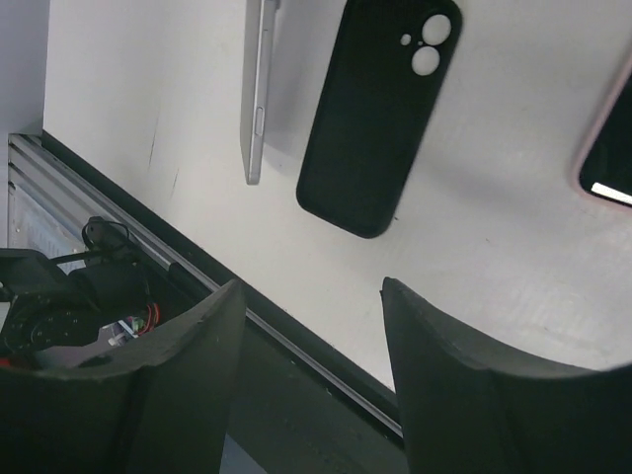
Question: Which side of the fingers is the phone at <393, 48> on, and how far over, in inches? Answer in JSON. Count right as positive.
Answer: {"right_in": 1.9}

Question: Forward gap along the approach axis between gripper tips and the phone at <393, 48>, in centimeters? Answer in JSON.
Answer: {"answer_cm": 16.6}

